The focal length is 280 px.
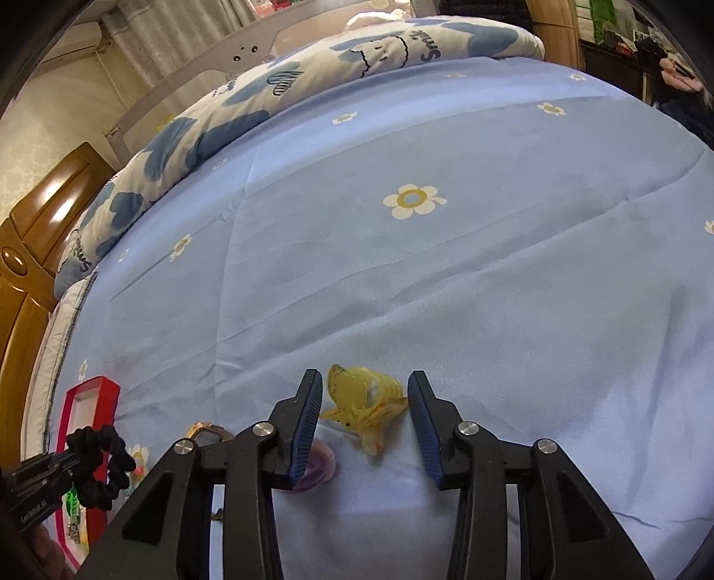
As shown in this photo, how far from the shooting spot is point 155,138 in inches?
21.46

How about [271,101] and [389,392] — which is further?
[271,101]

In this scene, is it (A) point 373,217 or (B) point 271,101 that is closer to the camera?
(A) point 373,217

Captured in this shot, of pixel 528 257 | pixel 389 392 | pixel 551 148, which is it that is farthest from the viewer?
pixel 551 148

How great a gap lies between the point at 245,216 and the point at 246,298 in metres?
0.138

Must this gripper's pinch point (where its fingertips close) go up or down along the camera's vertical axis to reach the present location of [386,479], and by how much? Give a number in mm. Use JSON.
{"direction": "down", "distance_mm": 44}

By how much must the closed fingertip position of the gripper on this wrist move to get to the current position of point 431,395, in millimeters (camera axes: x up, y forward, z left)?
(3, -32, -24)

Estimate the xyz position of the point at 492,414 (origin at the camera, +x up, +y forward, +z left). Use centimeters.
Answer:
(-5.0, 11.0, -6.0)

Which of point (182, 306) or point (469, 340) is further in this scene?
point (182, 306)

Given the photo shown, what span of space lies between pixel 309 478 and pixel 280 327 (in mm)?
104

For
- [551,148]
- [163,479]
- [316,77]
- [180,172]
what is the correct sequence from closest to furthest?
[163,479]
[551,148]
[316,77]
[180,172]

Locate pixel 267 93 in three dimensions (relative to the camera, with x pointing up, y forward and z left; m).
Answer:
(0.541, 0.514, 0.243)

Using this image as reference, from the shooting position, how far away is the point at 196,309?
0.756 feet

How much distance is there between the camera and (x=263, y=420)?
5.80 inches

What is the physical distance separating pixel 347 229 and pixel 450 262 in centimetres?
9.1

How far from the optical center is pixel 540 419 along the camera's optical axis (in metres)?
0.099

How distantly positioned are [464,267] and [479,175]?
0.359ft

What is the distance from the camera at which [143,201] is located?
1.917 ft

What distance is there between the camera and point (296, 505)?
0.111 metres

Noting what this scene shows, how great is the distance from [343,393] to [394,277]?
0.089m

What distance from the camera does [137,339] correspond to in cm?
25.3

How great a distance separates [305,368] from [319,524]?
0.091 m

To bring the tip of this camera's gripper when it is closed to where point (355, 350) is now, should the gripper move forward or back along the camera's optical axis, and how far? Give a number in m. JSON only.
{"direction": "forward", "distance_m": 0.025}

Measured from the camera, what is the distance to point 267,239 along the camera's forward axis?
248 millimetres

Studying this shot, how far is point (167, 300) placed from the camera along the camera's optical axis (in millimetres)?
266

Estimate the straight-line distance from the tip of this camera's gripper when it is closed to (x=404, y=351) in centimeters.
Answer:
2.9

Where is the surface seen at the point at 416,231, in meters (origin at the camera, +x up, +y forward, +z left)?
(0.054, 0.192, -0.039)
